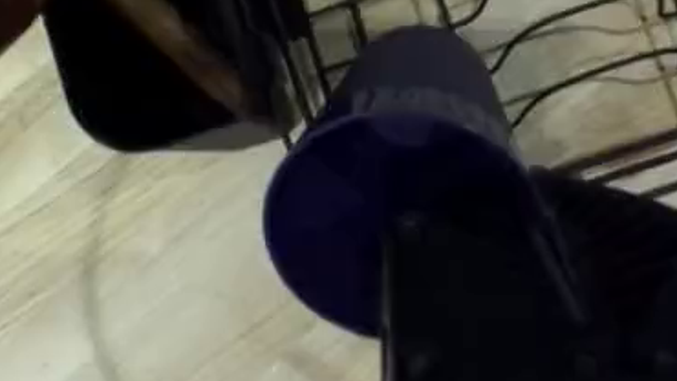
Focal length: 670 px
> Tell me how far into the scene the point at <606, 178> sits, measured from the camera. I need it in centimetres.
32 centimetres
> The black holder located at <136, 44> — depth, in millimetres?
244 millimetres
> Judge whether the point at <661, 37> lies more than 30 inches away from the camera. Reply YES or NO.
NO
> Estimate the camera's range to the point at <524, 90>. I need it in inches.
13 inches
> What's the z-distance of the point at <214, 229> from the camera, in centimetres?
33 centimetres
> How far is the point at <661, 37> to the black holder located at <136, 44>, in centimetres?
25 centimetres
